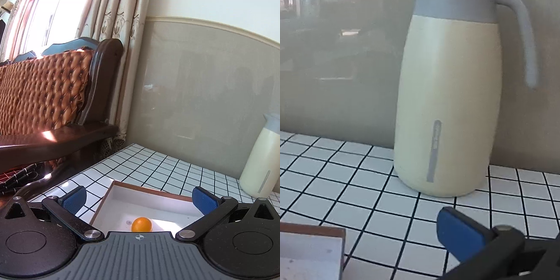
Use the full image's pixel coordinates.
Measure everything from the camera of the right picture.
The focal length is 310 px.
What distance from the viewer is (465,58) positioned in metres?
0.326

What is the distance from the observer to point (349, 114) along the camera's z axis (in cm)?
51.6

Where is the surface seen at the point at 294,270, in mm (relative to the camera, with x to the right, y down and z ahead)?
(-109, 120, 250)

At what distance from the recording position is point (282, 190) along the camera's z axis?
0.363m

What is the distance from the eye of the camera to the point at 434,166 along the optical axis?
0.367 metres

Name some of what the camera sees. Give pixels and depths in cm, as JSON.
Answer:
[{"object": "grid table", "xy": [302, 160], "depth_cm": 43.3}]

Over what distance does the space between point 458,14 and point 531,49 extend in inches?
3.63

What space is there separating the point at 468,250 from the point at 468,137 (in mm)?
255

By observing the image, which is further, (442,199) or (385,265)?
(442,199)

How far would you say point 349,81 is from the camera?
19.43 inches

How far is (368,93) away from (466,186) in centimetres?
22.2

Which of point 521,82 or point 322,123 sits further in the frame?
point 322,123

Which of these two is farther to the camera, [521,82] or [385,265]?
[521,82]

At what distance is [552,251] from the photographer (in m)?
0.080

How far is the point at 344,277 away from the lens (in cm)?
26.1

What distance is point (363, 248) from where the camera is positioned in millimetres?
297

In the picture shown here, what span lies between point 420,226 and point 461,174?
82mm

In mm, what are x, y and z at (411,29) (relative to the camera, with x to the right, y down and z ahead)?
(-6, -127, 349)
